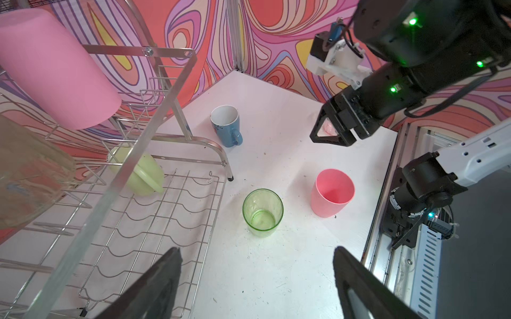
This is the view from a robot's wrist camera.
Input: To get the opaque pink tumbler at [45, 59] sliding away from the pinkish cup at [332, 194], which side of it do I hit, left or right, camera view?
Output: Right
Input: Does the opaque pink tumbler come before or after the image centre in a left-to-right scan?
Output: Before
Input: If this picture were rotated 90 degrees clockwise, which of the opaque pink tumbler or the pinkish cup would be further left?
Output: The pinkish cup
